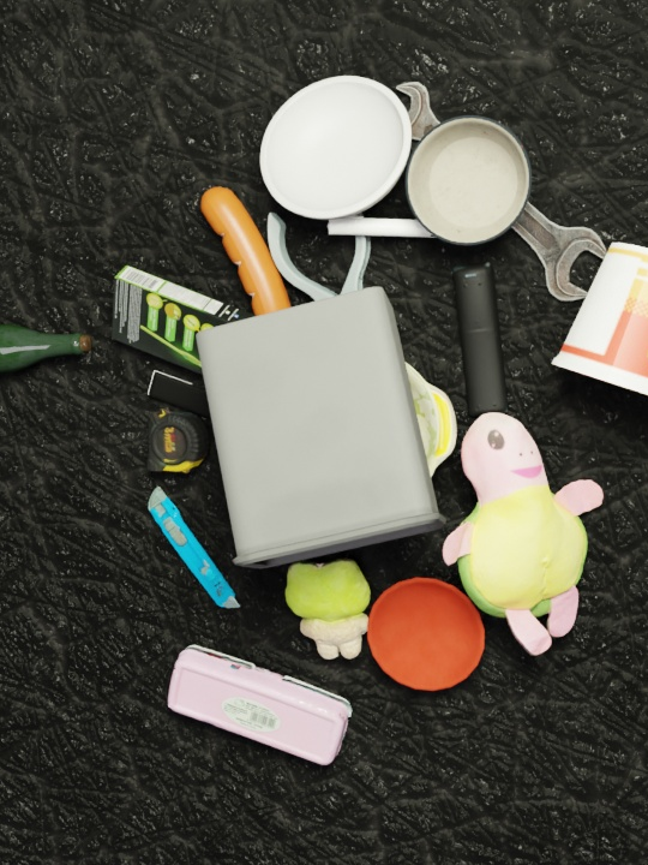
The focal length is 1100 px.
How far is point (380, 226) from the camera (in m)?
1.060
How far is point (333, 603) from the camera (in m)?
1.140
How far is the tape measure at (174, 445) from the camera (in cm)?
116.9
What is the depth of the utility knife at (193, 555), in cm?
120.2
